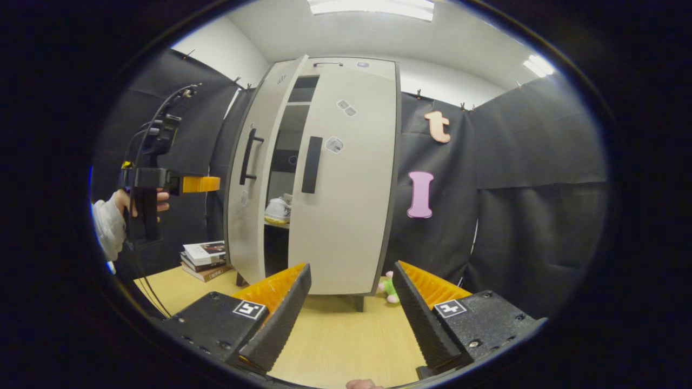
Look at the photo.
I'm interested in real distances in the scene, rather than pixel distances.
From the spot at pixel (433, 179) to the spot at pixel (214, 259) it is one hundred twenty-seven centimetres.
Out of the spot at pixel (331, 292) and the spot at pixel (433, 179), closest to the camera is the spot at pixel (331, 292).
The spot at pixel (463, 145) sits deeper in the scene than the spot at pixel (350, 280), by fifty-three centimetres.
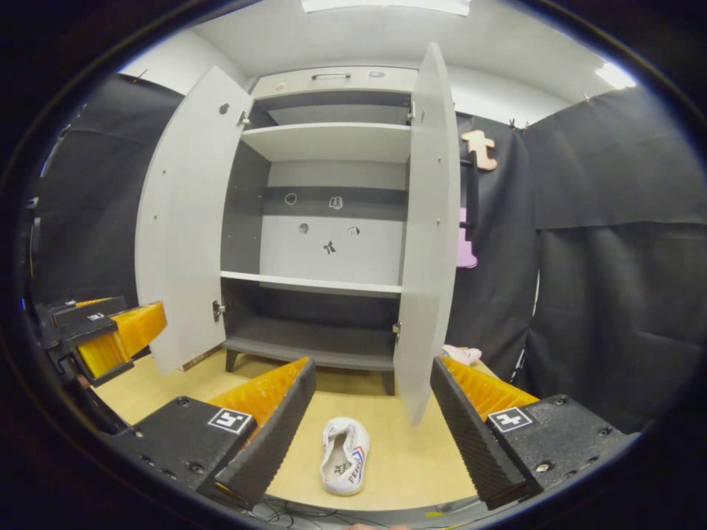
From the spot at pixel (185, 313) to the spot at pixel (233, 414) it is forty-six centimetres.
Out of the spot at pixel (368, 282) and the spot at pixel (185, 313), closest to the camera is the spot at pixel (185, 313).
The spot at pixel (339, 271) sits deeper in the scene than the spot at pixel (278, 320), by twelve centimetres.
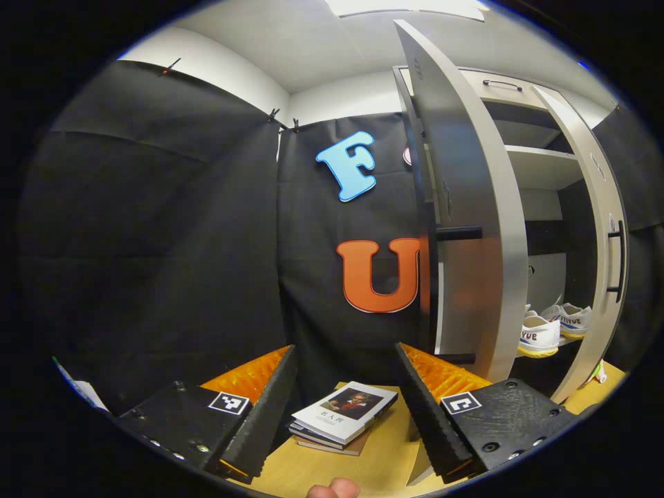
From the spot at pixel (170, 218) to the spot at pixel (231, 267) it is twenty-six centimetres.
Out of the spot at pixel (248, 243) and the spot at pixel (222, 363), closest to the camera is the spot at pixel (222, 363).
